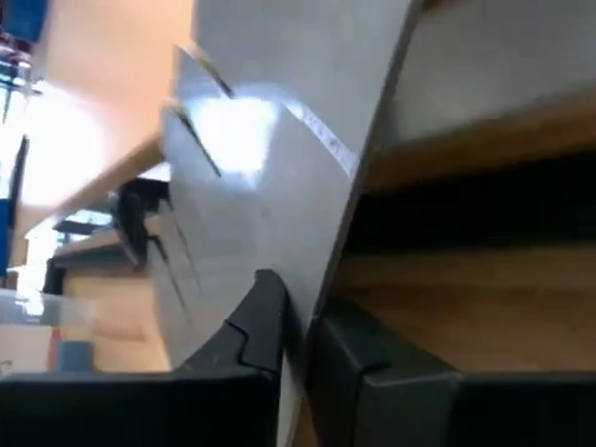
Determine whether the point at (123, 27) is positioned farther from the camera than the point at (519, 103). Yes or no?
Yes.
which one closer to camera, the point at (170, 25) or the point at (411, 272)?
The point at (411, 272).
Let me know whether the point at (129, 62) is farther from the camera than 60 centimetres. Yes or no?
No.
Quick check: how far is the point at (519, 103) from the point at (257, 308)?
7.3 centimetres.
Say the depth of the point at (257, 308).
8.0 centimetres.
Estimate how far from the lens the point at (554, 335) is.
11.2 centimetres.
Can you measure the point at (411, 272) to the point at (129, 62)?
29.9 centimetres.
